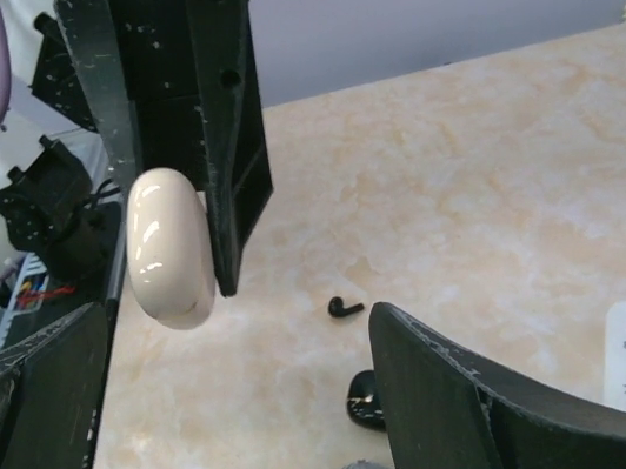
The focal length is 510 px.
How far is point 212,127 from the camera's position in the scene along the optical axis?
193mm

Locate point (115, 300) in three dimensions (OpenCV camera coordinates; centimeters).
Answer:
(-20.4, 6.8, 50.6)

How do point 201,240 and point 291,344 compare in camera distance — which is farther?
point 291,344

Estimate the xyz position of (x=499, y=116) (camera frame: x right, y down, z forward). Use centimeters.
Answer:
(21.1, -13.5, 61.5)

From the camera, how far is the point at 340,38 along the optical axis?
2.406 ft

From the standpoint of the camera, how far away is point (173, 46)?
0.206m

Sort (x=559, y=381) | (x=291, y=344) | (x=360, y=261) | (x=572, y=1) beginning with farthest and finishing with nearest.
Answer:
(x=572, y=1) → (x=360, y=261) → (x=291, y=344) → (x=559, y=381)

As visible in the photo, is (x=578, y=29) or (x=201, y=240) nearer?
(x=201, y=240)

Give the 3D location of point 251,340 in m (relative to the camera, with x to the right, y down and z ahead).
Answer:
(-0.056, 0.094, 0.448)

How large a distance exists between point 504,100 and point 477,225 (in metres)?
0.212

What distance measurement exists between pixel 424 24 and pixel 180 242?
68.3 centimetres

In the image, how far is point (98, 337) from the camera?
0.131 m

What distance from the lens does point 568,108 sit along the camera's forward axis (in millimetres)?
605

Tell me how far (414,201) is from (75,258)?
35.3cm

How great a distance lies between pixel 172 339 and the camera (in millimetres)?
461

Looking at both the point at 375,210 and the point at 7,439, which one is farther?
the point at 375,210

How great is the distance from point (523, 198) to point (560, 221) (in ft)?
0.139

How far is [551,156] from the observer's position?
21.83 inches

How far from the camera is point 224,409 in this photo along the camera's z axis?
40.6 cm

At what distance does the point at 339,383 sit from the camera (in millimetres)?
408

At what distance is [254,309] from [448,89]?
392 mm

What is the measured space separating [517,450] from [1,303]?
22.85 inches

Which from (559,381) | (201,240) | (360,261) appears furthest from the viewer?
(360,261)
